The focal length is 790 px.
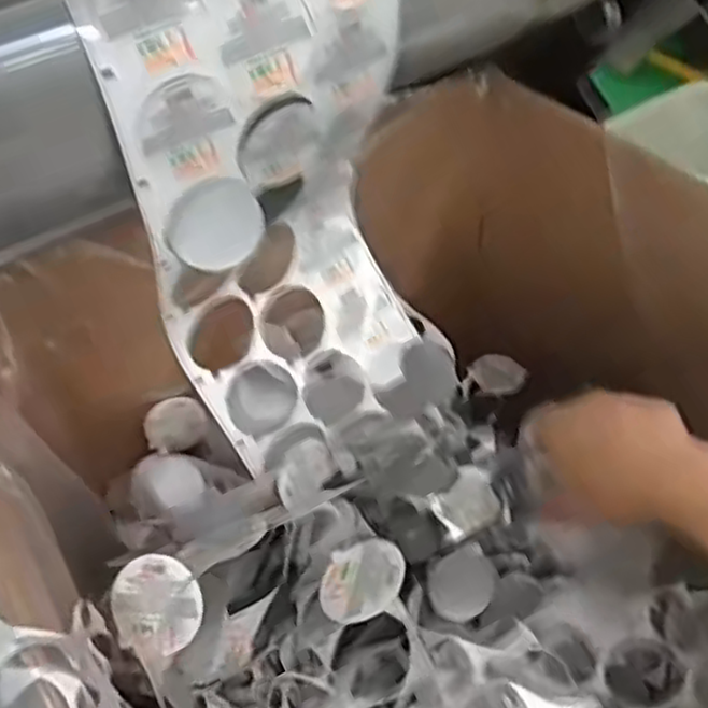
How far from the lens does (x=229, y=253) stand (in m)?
0.458

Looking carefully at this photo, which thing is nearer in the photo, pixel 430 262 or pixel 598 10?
pixel 598 10

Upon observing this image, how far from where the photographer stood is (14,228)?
42.7 centimetres

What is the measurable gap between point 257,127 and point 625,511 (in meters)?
0.282

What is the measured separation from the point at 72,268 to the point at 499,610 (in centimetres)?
45.7

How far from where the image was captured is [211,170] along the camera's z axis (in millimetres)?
419

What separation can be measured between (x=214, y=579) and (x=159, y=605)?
0.127 feet

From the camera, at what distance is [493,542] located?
736 millimetres

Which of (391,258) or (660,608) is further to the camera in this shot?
(391,258)

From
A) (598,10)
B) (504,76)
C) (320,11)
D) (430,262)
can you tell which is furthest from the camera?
(430,262)

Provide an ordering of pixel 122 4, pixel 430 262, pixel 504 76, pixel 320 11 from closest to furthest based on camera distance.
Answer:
pixel 122 4
pixel 320 11
pixel 504 76
pixel 430 262

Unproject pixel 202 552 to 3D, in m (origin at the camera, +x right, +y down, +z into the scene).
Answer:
(-0.091, 0.119, 0.474)

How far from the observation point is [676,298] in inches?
24.18

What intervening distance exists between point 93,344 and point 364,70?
329 millimetres

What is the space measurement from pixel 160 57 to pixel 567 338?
45.3 centimetres

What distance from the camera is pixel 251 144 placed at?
424 mm

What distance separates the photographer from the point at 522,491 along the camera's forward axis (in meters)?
0.557

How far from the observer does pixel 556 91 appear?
0.666m

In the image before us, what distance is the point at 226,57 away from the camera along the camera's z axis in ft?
1.274

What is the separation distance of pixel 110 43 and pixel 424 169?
17.04 inches

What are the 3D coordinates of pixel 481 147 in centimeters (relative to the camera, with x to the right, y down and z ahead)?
(11.4, -18.4, 70.2)

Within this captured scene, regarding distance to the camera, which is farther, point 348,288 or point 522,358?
point 522,358

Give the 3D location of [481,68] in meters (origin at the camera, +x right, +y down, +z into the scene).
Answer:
(0.114, -0.254, 0.700)
